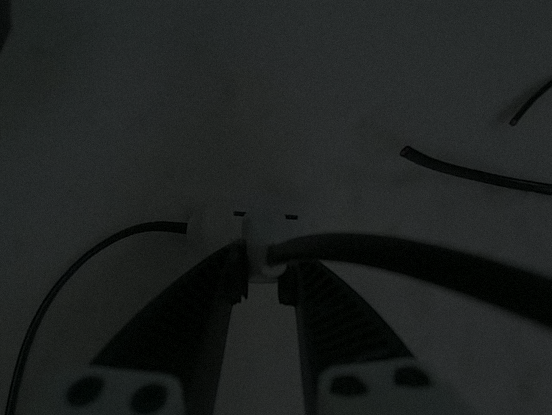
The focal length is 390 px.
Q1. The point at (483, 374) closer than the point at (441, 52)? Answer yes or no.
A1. Yes.

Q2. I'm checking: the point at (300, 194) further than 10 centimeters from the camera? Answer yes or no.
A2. Yes.

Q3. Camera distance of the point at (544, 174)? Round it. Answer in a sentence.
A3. The estimated depth of the point at (544, 174) from the camera is 19 centimeters.

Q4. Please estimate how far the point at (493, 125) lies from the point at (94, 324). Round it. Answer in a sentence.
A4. The distance separating the point at (493, 125) and the point at (94, 324) is roughly 22 centimeters.

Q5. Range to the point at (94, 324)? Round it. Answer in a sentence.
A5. The picture puts the point at (94, 324) at a depth of 19 centimeters.

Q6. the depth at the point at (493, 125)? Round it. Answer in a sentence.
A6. The point at (493, 125) has a depth from the camera of 19 centimeters.

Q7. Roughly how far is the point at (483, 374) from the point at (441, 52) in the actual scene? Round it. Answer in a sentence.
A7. Going straight from the point at (483, 374) to the point at (441, 52) covers 16 centimeters.

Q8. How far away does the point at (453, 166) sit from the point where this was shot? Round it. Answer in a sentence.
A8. The camera is separated from the point at (453, 166) by 18 centimeters.

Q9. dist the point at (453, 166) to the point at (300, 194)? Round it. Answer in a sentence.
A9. The real-world distance between the point at (453, 166) and the point at (300, 194) is approximately 7 centimeters.

